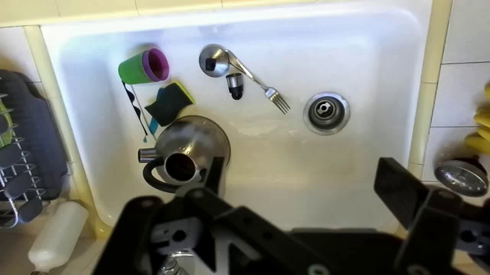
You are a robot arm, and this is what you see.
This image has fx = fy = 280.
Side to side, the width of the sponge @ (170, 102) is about 8 cm.
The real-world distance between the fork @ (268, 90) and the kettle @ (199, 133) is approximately 20 cm.
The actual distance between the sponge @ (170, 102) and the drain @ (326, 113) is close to 40 cm.
